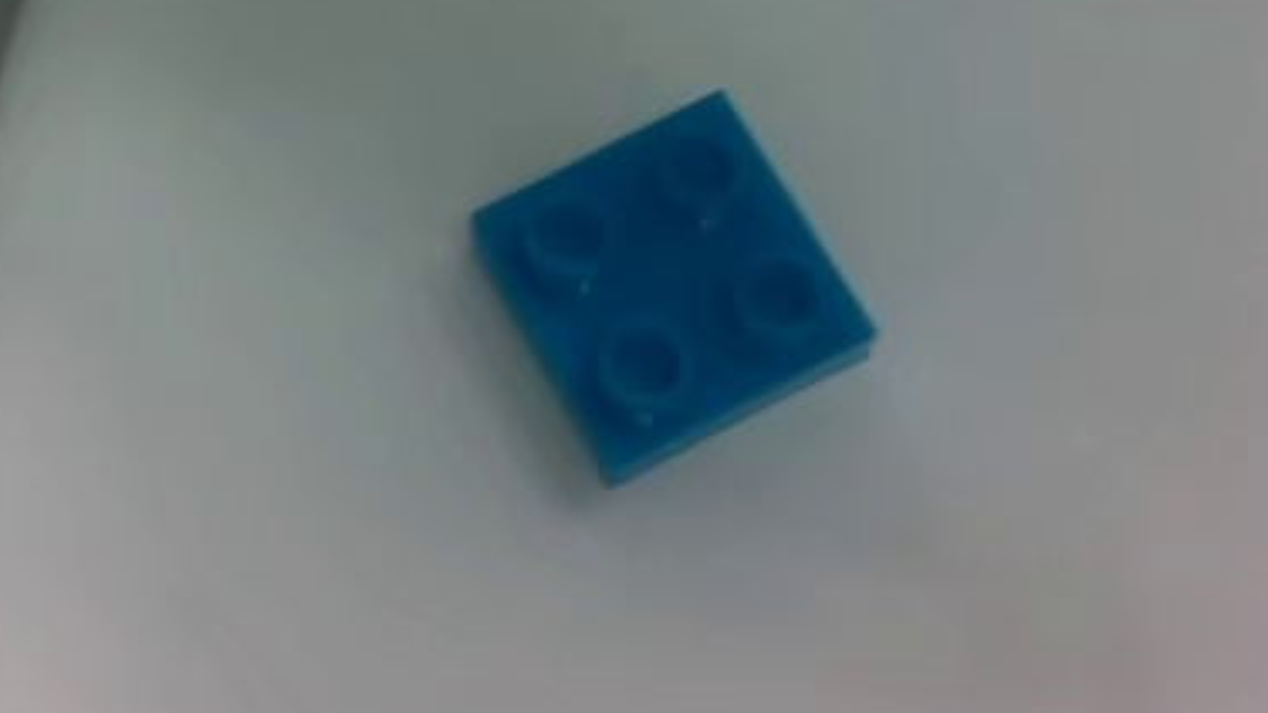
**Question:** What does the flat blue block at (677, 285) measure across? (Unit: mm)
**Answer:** 32

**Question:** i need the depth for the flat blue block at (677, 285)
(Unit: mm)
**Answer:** 218

